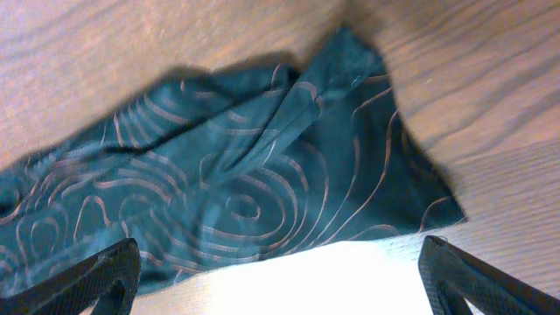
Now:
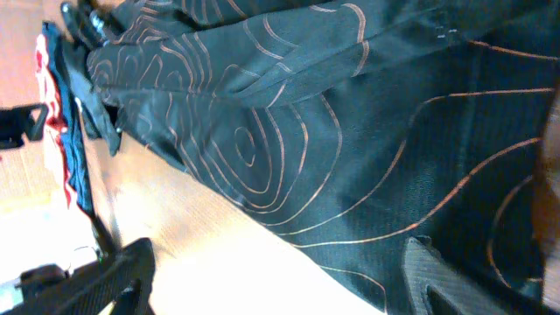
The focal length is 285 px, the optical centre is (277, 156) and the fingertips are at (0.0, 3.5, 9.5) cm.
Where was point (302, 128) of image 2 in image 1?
[292, 164]
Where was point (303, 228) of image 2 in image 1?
[326, 226]
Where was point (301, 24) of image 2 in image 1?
[266, 103]
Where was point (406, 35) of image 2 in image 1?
[338, 86]
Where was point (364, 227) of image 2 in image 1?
[362, 194]
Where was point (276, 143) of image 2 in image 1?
[278, 185]
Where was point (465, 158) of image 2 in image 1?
[381, 130]
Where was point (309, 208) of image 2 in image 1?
[325, 208]
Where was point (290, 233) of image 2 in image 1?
[317, 237]
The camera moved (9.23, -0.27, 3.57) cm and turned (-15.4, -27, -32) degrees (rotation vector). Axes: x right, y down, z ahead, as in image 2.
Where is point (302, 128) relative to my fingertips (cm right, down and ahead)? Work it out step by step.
Same point in image 1: (292, 164)
Lens distortion: small
Corrected for the turn = (292, 164) rotated by (15.4, 27, 32) degrees = (452, 134)
Shift in x = 452 - 302 = 150 px
Pixels from centre = 452 - 277 = 175 px
Depth = (focal length * move right - pixels from centre * move ahead) / shift = (285 * 9.23 - 175 * 3.57) / 150 = (2630.55 - 624.75) / 150 = 2005.8 / 150 = 13.4 cm
Right of the camera = (x - centre x) * depth / focal length = (302 - 277) * 13.4 / 285 = 1.2 cm
Down from the camera = (y - centre y) * depth / focal length = (128 - 156) * 13.4 / 285 = -1.3 cm
From the fingertips = (right, down, depth) - fingertips = (1.2, -1.3, 13.4) - (0.0, 3.5, 9.5) = (1.2, -4.8, 3.9) cm
Between the fingers? no
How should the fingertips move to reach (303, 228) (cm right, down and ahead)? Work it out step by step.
Same point in image 1: (326, 226)
Lens distortion: small
Corrected for the turn = (326, 226) rotated by (15.4, 27, 32) degrees = (442, 214)
Shift in x = 442 - 303 = 139 px
Pixels from centre = 442 - 277 = 165 px
Depth = (focal length * move right - pixels from centre * move ahead) / shift = (285 * 9.23 - 165 * 3.57) / 139 = (2630.55 - 589.05) / 139 = 2041.5 / 139 = 14.7 cm
Right of the camera = (x - centre x) * depth / focal length = (303 - 277) * 14.7 / 285 = 1.3 cm
Down from the camera = (y - centre y) * depth / focal length = (228 - 156) * 14.7 / 285 = 3.7 cm
From the fingertips = (right, down, depth) - fingertips = (1.3, 3.7, 14.7) - (0.0, 3.5, 9.5) = (1.3, 0.2, 5.2) cm
Between the fingers? no
